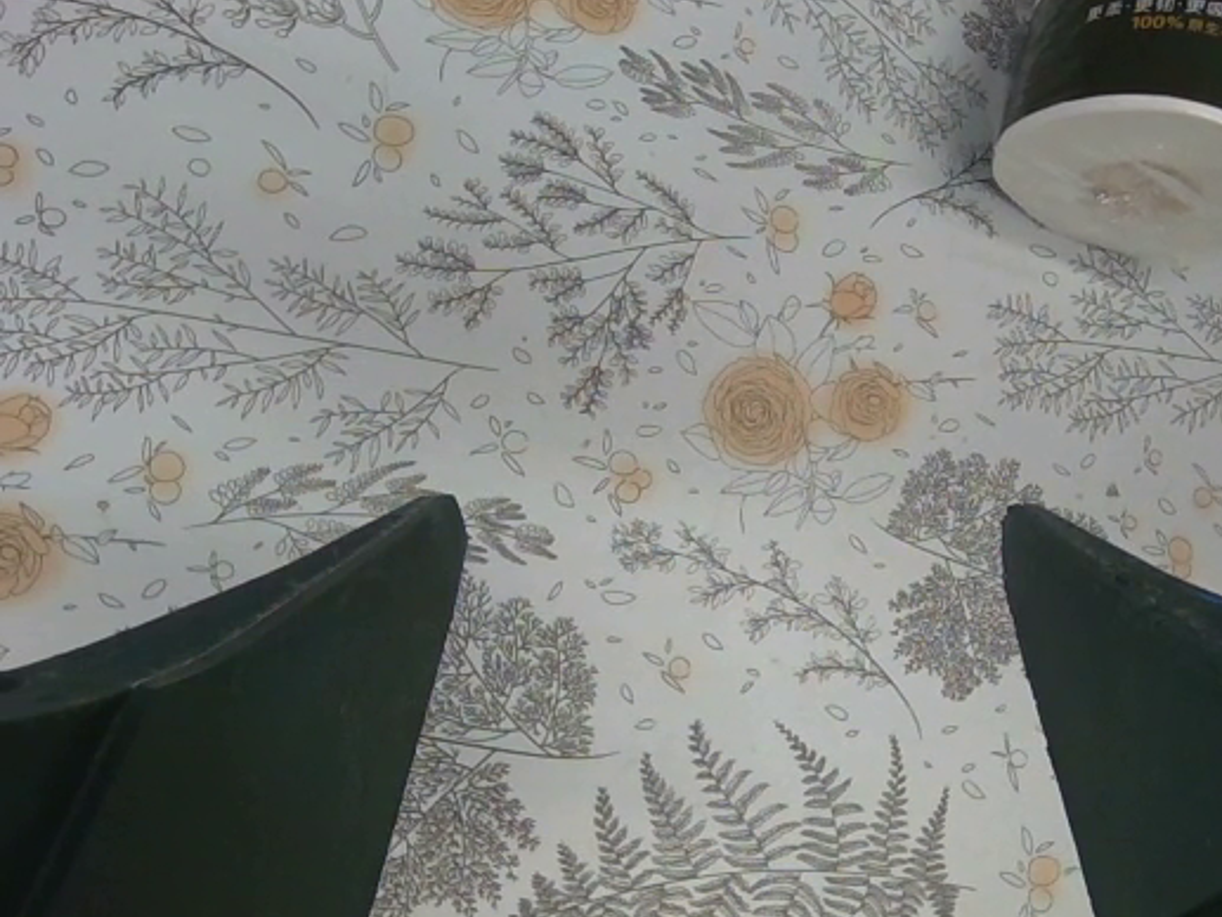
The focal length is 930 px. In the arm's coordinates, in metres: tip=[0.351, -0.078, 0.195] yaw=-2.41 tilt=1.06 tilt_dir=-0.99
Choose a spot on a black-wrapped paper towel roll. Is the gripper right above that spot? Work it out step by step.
Black-wrapped paper towel roll: pixel (1185, 24)
Where the gripper would land: (600, 546)
Offset right in the picture ≈ 0.158 m
Offset up in the picture ≈ 0.157 m
Picture right, in the arm's axes = (cos(yaw), sin(yaw)) = (cos(-2.41), sin(-2.41)) = (-0.744, -0.668)
Picture up, in the arm's axes = (-sin(yaw), cos(yaw)) = (0.668, -0.744)
Move = offset right · picture right + offset up · picture up = 0.158 · (-0.744, -0.668) + 0.157 · (0.668, -0.744) = (-0.013, -0.222) m
Target = tip + move = (0.351, -0.078) + (-0.013, -0.222) = (0.338, -0.300) m
Length of the move = √((-0.013)² + (-0.222)²) = 0.222 m
Lined up (within 0.02 m)? 0.222 ≥ 0.02, so no
